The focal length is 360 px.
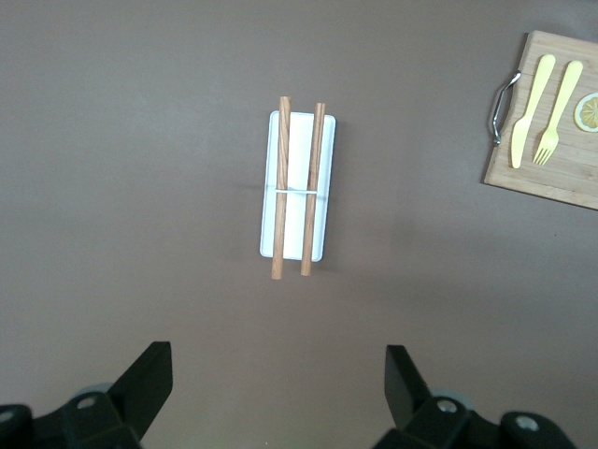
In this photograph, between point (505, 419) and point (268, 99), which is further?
point (268, 99)

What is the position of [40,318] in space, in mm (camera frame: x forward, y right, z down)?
(657, -479, 165)

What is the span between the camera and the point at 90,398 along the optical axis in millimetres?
105

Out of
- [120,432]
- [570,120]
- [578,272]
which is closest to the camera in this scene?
[120,432]

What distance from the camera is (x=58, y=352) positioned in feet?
2.19

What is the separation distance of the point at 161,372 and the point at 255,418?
2.013ft

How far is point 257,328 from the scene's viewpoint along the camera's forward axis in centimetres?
64.9

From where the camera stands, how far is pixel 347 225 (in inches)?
24.27

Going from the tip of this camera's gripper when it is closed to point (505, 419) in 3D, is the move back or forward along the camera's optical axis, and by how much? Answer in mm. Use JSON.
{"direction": "back", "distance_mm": 65}

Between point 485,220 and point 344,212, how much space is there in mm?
238

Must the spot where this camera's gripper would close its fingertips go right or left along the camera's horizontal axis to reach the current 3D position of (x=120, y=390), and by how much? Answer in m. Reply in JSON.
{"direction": "left", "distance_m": 0.048}

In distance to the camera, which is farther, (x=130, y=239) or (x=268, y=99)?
(x=130, y=239)

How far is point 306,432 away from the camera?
677 mm

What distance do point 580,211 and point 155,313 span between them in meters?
0.75

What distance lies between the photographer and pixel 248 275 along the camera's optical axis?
0.63m

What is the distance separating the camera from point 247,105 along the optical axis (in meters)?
0.59

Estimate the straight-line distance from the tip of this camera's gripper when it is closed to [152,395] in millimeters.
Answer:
55

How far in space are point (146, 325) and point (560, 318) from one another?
0.74 metres

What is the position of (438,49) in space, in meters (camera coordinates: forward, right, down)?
(0.571, 0.217, -0.285)

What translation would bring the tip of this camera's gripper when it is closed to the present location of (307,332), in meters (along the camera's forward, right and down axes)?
(0.482, 0.021, 0.123)

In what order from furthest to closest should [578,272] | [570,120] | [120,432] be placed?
[578,272] → [570,120] → [120,432]

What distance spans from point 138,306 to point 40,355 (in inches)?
8.55

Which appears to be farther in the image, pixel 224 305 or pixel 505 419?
pixel 224 305

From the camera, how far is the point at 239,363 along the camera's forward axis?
65.9cm

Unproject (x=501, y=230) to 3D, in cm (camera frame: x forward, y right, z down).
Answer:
(61.0, 33.8, 0.4)

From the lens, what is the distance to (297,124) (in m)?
0.59

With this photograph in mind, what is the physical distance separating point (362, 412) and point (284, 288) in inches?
10.86
